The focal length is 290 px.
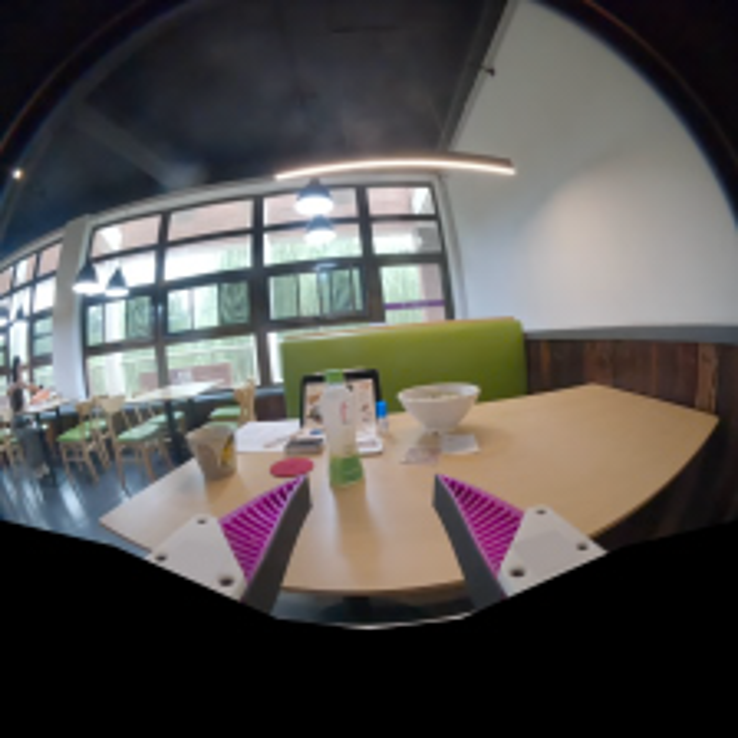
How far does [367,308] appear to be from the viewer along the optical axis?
3.30 m

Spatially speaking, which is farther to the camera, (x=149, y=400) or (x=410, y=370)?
(x=149, y=400)

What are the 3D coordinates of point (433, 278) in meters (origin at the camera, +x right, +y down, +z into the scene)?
(0.780, -1.094, 3.354)

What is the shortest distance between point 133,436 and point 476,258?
3502 millimetres

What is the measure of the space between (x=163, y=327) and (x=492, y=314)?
3.74 m

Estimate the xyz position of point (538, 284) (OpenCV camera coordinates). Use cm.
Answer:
(110.4, -54.1, 159.2)

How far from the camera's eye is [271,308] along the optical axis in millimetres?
3198

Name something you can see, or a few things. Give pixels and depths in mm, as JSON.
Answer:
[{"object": "round wooden table", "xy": [397, 495], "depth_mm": 395}, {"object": "white bowl-like container", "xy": [439, 410], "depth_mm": 606}]

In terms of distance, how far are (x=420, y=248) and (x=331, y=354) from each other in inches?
98.08

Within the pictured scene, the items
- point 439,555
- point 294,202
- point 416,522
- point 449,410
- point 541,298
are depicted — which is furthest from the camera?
point 294,202

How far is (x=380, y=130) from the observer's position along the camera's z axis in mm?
2296

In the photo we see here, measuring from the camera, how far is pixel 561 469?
0.36 metres

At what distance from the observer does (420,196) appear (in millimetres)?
3269

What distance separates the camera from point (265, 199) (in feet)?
10.00

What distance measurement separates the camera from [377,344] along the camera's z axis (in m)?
1.43

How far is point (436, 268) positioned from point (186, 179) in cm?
346.8

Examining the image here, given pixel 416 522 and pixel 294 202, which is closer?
pixel 416 522

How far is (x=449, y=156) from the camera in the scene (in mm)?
1047
